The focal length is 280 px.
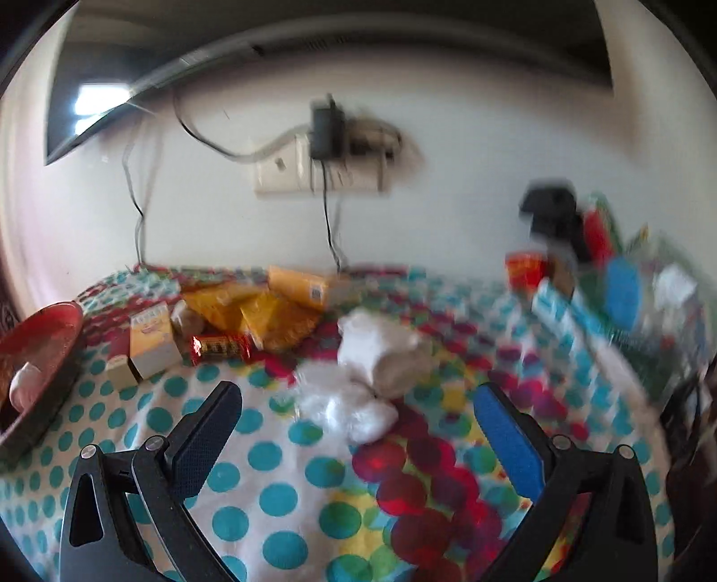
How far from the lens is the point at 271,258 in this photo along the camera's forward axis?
1.310 ft

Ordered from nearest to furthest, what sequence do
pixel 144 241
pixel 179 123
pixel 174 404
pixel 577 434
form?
pixel 577 434 → pixel 174 404 → pixel 179 123 → pixel 144 241

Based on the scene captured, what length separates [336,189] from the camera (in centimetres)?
33.1

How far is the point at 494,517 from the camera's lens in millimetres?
112

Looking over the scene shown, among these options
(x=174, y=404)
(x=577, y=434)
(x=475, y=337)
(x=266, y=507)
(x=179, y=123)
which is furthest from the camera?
(x=179, y=123)

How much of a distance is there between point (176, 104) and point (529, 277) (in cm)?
60.3

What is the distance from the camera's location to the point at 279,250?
39.0 centimetres

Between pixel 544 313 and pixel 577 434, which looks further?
pixel 544 313

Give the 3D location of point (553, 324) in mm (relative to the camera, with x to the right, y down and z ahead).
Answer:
(231, 25, 265)

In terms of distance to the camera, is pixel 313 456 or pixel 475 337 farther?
pixel 475 337

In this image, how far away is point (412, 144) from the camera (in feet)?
0.975

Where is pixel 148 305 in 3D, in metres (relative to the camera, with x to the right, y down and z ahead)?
(-0.304, 0.004, 0.319)

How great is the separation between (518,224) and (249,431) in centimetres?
39.8

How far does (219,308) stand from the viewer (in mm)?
235

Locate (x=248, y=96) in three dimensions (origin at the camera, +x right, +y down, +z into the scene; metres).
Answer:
(-0.147, -0.280, 0.273)

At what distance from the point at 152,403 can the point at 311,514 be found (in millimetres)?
158

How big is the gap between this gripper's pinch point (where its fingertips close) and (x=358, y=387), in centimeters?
4.4

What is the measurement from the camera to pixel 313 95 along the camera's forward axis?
0.272 meters

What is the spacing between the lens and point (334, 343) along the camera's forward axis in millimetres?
263

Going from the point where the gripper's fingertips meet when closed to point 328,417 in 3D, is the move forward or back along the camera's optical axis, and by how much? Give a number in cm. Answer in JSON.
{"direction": "forward", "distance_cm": 3.0}

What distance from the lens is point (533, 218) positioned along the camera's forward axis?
30.8 centimetres

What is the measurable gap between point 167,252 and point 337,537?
0.501 metres

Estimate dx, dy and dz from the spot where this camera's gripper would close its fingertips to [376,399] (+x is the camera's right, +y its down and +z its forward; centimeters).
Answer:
(1.1, 2.6, 4.2)

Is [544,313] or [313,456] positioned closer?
[313,456]

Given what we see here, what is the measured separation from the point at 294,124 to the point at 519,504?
0.438 m

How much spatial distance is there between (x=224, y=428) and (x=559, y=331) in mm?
323

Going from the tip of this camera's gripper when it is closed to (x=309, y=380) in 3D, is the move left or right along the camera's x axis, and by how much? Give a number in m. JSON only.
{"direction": "left", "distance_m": 0.032}
